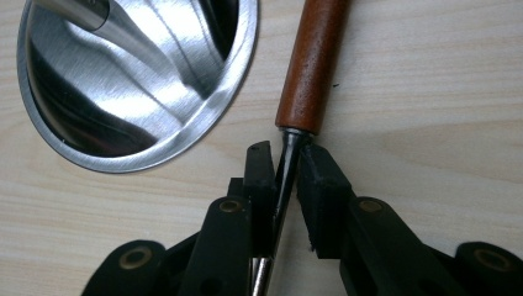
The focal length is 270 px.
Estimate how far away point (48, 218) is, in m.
0.148
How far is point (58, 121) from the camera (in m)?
0.144
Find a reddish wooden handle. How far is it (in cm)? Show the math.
Pixel: (307, 86)
Endpoints: (291, 57), (333, 68)
Size in pixels = √((333 - 291)² + (68 - 57)²) = 43 px
Physical size ≈ 1.4 cm
Distance = focal length · physical size / size in pixels = 270 · 1.4 / 43 = 8.8 cm
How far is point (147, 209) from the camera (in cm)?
13.1
